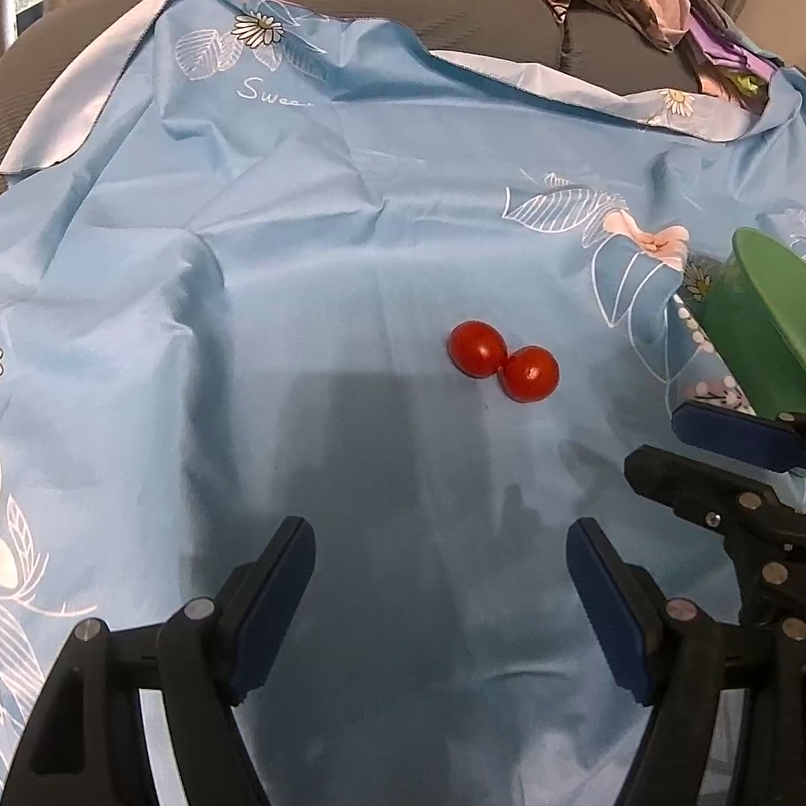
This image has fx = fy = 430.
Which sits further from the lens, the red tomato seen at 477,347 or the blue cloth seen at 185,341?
The red tomato.
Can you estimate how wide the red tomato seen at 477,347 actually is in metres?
0.026 meters.
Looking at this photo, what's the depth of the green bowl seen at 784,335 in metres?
0.176 meters.
